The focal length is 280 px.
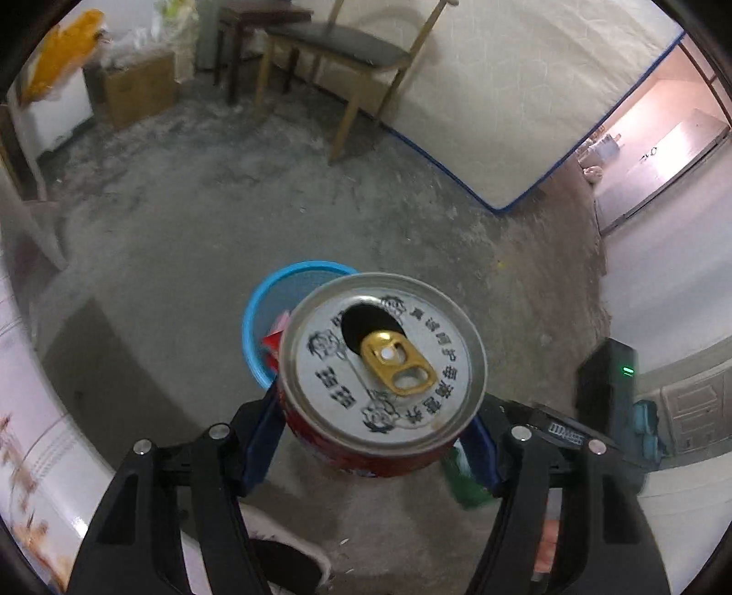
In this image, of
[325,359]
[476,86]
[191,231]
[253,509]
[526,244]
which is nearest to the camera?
[325,359]

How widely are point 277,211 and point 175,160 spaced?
44.3cm

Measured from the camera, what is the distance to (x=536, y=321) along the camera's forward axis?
98.6 cm

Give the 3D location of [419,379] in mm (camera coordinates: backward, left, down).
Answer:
(-82, -16, 21)

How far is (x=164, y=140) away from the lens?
0.687 metres

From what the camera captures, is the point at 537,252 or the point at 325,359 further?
the point at 537,252

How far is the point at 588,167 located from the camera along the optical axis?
8.890ft

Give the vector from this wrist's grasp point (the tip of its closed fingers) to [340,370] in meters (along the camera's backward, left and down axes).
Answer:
(0.049, 0.007, -0.016)

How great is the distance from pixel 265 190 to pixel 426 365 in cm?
84.1

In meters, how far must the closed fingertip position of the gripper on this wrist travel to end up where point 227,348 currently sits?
0.552

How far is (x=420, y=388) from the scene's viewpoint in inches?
3.10

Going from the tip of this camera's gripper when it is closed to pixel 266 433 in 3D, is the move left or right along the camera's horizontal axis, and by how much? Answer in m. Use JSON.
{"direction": "left", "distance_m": 0.034}

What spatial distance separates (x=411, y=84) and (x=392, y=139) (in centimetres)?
27.8

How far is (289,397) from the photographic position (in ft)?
0.249

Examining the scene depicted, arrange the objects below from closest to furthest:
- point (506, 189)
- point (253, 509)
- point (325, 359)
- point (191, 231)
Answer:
1. point (325, 359)
2. point (253, 509)
3. point (191, 231)
4. point (506, 189)

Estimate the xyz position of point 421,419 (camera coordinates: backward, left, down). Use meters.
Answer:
(-0.076, -0.016, 0.032)

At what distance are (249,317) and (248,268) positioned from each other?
30.3cm

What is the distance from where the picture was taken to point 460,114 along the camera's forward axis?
0.870m

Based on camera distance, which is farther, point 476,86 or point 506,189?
point 506,189

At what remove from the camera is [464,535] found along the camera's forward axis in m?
0.597

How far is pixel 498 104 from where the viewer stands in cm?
76.0

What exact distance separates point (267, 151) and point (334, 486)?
1.019 meters

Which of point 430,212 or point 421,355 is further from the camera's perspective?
point 430,212

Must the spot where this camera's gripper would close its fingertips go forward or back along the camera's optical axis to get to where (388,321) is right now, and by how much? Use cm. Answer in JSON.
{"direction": "back", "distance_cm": 3.7}

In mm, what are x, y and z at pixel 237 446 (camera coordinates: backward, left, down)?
(-72, 39, 42)

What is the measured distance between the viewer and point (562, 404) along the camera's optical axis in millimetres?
905

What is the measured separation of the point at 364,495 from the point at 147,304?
2.303 feet
